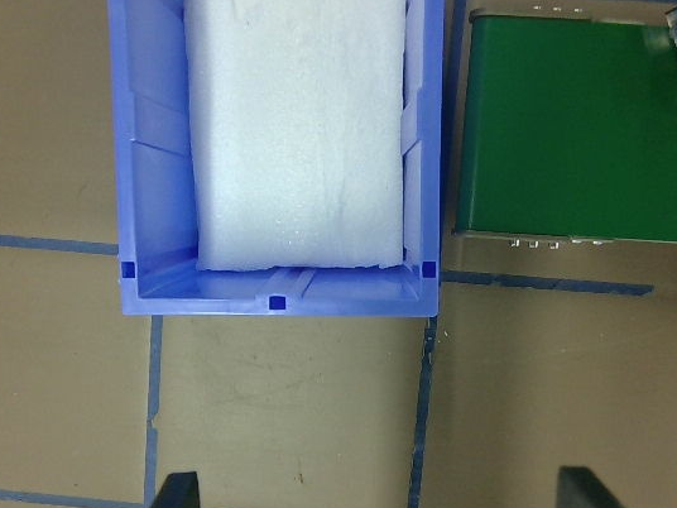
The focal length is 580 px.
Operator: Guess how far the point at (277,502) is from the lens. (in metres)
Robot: The depth is 0.521 m.
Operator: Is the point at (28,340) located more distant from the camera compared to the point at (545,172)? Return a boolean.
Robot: true
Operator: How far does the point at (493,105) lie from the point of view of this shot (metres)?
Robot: The camera is 0.417 m from the point at (493,105).
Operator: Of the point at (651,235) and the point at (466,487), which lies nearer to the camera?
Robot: The point at (651,235) is the nearer one.
